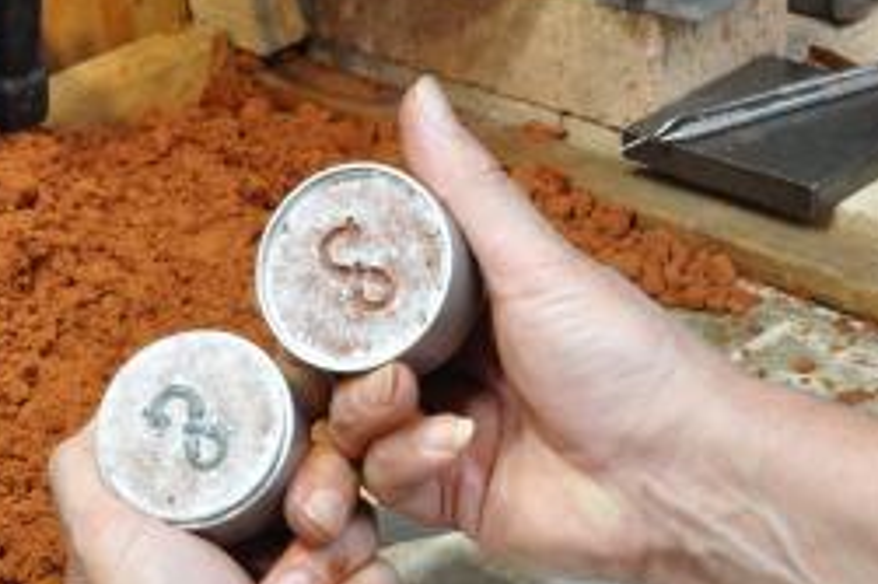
1. width check, the cylindrical casting flask seen at (365, 274) vs 15 centimeters: is it wider
No
